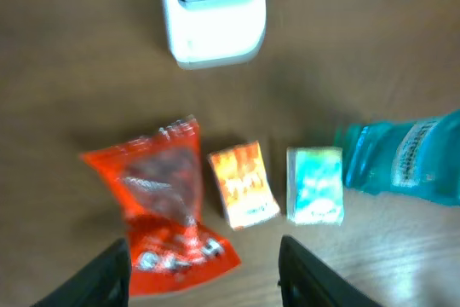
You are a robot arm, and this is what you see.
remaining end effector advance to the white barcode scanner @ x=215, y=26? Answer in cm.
19.5 centimetres
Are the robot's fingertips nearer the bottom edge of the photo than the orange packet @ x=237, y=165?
Yep
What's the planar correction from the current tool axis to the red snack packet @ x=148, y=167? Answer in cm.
5.1 centimetres to the left, 4.7 centimetres down
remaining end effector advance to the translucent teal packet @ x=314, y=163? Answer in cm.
17.0 centimetres
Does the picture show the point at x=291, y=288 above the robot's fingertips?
Nope
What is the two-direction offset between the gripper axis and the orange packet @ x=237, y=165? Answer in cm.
2.9 centimetres to the right, 5.2 centimetres down
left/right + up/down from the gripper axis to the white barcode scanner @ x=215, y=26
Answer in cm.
0.7 centimetres to the right, 6.6 centimetres up
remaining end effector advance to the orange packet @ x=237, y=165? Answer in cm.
16.0 centimetres
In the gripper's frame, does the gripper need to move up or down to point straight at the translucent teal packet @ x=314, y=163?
Down
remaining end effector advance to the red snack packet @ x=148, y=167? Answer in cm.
14.5 centimetres
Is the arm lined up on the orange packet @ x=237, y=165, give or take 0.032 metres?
Nope
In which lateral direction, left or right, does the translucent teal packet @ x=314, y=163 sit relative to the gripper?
Right
